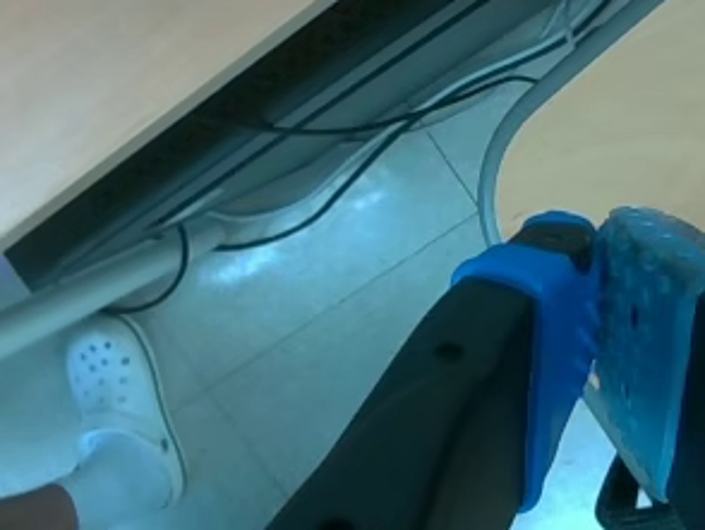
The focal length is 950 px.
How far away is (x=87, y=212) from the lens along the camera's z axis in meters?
0.64

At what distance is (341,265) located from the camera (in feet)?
4.08

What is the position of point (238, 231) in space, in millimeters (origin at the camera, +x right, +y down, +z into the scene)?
(-144, -45, 1267)

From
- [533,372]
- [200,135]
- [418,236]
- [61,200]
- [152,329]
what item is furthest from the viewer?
[152,329]

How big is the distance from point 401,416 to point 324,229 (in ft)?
3.79

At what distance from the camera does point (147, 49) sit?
1.430ft

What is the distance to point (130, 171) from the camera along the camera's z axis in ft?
2.04

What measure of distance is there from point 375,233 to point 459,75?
233 mm

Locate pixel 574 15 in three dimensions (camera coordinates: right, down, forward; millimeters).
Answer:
(258, -292, 1068)

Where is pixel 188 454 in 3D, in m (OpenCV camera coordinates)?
(-0.222, 0.261, 1.374)

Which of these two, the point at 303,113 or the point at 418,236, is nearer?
the point at 303,113

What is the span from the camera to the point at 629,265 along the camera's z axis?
0.377 ft

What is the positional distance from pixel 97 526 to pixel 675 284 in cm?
119.7

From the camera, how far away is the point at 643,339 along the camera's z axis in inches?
4.42

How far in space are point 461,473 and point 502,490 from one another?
22 millimetres

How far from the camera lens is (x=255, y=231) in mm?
1260

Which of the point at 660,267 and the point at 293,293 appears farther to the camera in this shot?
the point at 293,293

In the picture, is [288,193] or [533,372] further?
[288,193]

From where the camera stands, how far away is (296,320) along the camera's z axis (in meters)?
1.28

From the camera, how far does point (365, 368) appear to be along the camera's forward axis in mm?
1269

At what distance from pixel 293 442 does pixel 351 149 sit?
16.31 inches

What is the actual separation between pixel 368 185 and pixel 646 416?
110.0cm

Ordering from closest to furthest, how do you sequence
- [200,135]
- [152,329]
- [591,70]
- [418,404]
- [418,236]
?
[418,404]
[591,70]
[200,135]
[418,236]
[152,329]
